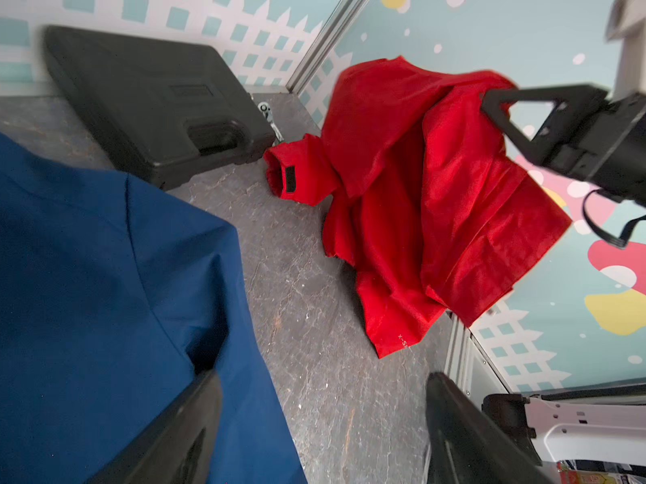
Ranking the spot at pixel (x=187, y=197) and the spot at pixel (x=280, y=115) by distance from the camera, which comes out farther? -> The spot at pixel (x=280, y=115).
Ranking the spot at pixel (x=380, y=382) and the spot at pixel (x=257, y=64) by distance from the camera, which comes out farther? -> The spot at pixel (x=257, y=64).
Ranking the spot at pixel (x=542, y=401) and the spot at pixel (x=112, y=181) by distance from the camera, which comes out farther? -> The spot at pixel (x=542, y=401).
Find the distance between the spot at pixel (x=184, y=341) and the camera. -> 19.8 cm.
